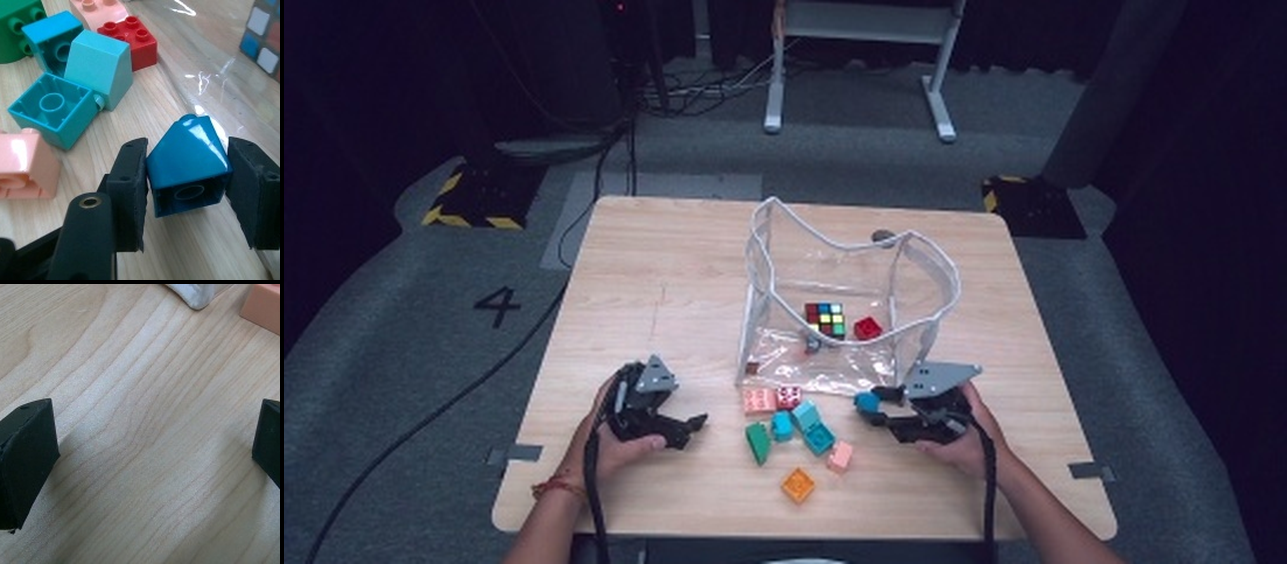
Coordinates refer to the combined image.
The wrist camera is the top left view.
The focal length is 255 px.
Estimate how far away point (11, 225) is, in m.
0.121
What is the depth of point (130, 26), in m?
0.175
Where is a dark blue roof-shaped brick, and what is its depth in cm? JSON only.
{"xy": [188, 160], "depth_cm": 8.4}
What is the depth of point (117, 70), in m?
0.146
